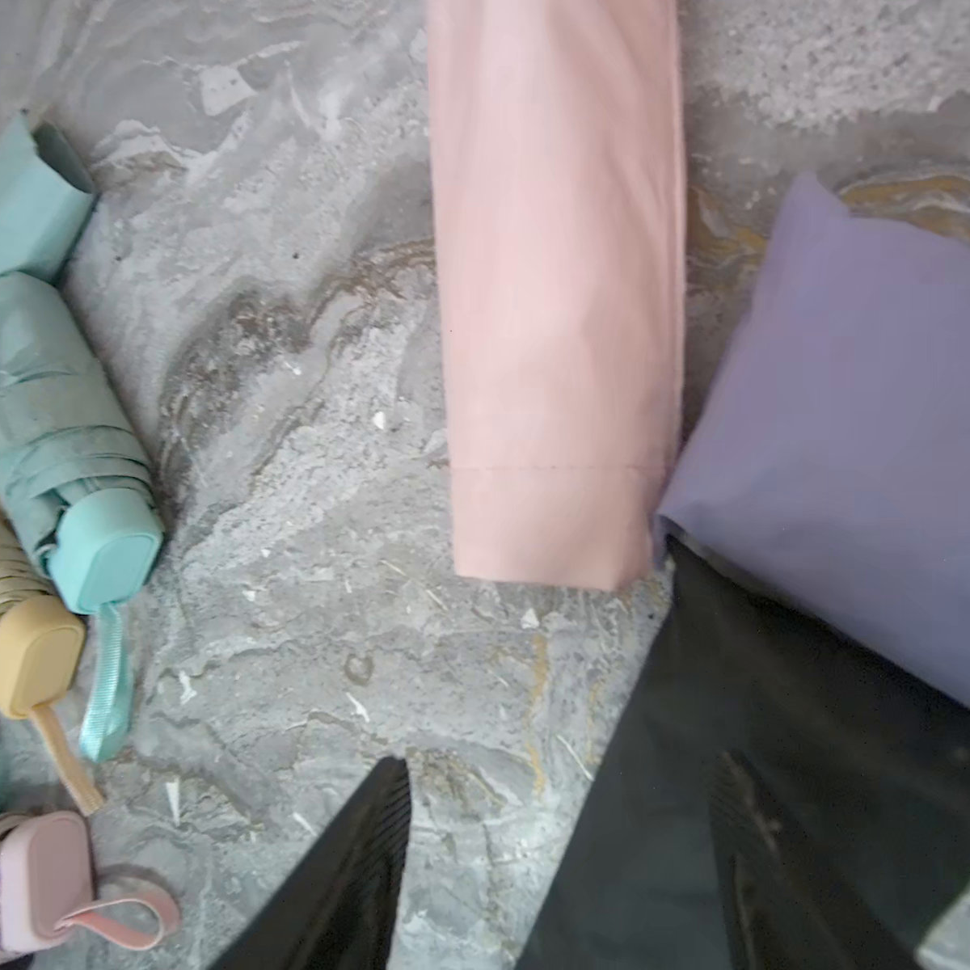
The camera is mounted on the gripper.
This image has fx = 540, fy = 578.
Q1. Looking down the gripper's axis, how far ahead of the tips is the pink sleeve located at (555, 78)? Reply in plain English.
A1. 8.6 centimetres ahead.

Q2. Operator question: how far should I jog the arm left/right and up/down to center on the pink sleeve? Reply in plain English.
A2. Roughly 0.4 centimetres to the left and 10.9 centimetres up.

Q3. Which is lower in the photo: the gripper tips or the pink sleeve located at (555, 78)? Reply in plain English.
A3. The gripper tips are lower in the photo.

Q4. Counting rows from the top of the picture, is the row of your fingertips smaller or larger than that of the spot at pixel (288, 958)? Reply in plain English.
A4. The row number is smaller for the fingertips.

